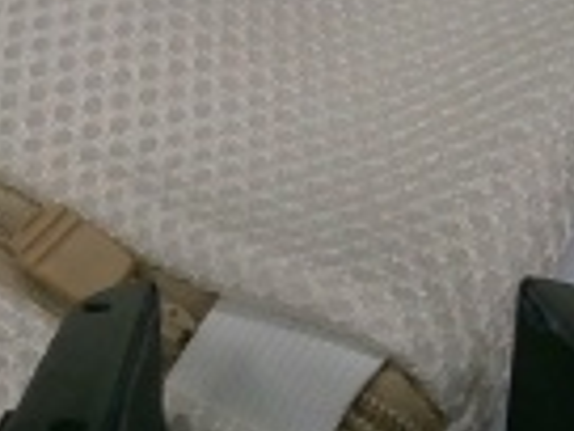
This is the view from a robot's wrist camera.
Is the surface at x=217, y=204 set back farther from the camera than the surface at x=559, y=382?
[A] Yes
[B] No
[A]
Which object has the greater depth, the surface at x=40, y=27 or the surface at x=491, y=264?
[A] the surface at x=40, y=27
[B] the surface at x=491, y=264
[A]
In this picture, how far from the camera is the surface at x=567, y=175?
[A] 15cm
[B] 31cm
[A]
i need the depth for the surface at x=305, y=331
[A] 7cm
[B] 13cm
[B]
